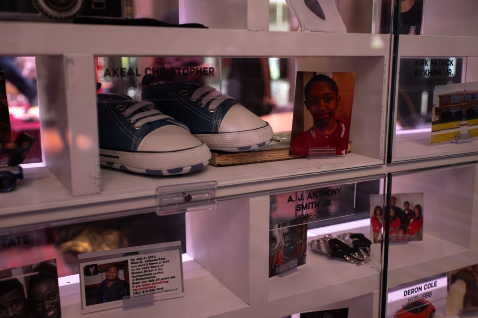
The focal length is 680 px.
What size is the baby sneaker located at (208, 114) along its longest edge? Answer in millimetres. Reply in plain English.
About 125 millimetres, I think.
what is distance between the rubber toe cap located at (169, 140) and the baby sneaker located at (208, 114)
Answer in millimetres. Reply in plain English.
roughly 65 millimetres
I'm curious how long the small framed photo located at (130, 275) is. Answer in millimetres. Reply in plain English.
I'd guess 89 millimetres.
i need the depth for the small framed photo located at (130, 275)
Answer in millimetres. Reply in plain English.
Estimated at 591 millimetres.
